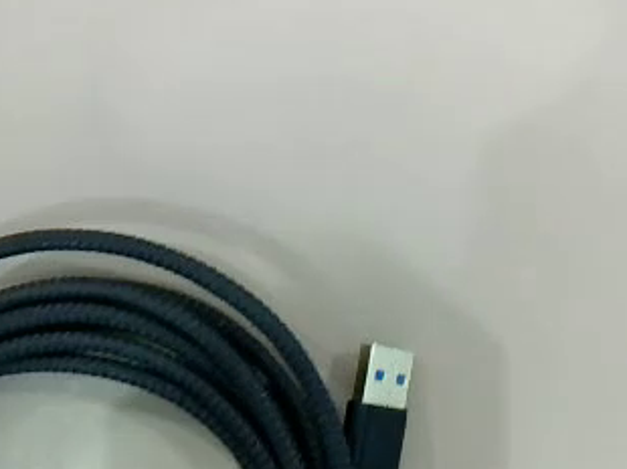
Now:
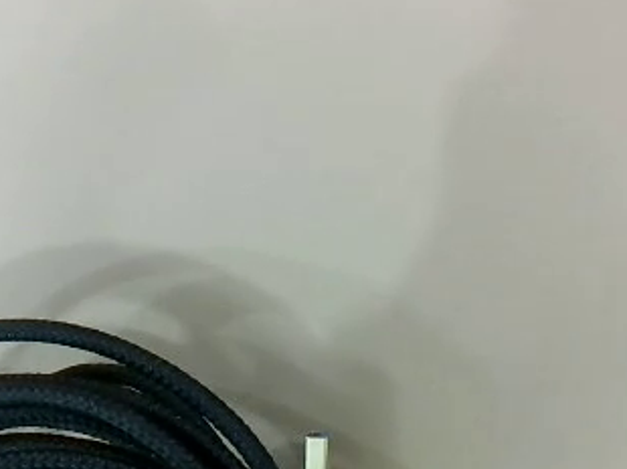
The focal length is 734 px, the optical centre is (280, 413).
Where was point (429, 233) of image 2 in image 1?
out of view
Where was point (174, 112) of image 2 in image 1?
out of view
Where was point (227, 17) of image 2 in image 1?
out of view
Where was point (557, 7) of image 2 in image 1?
out of view
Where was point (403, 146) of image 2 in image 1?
out of view
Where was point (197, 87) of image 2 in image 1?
out of view
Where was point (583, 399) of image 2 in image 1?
out of view
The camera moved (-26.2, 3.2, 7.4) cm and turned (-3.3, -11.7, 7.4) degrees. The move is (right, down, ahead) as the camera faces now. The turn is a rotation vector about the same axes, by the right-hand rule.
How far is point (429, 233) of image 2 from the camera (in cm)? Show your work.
Same point in image 1: out of view, so can't triangulate
Estimated depth ≈ 13.8 cm
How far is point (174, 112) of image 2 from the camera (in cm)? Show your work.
Same point in image 1: out of view, so can't triangulate
Estimated depth ≈ 14.0 cm
